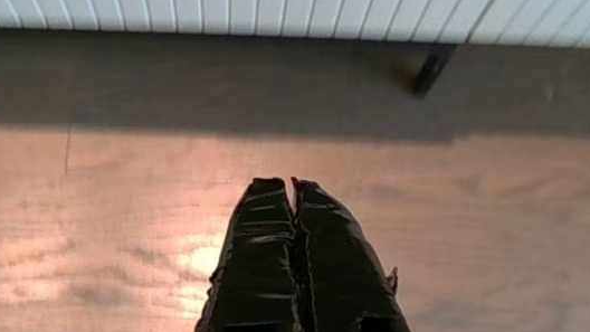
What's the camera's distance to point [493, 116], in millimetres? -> Roughly 738 mm.
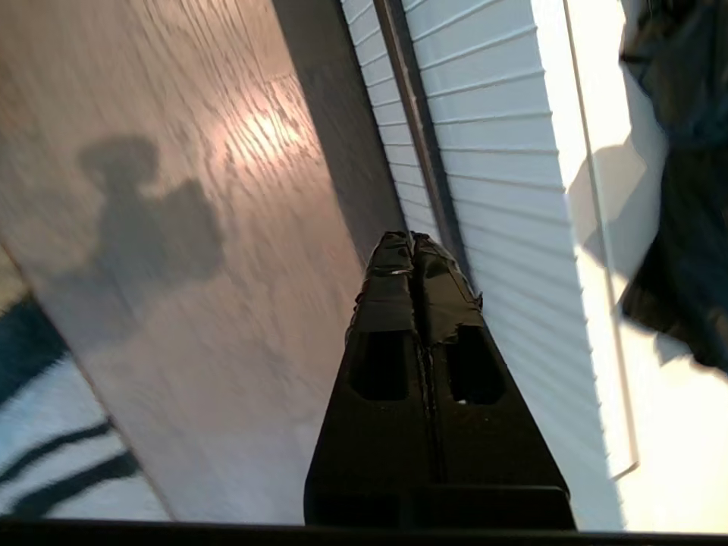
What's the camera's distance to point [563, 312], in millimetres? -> Roughly 331 mm.
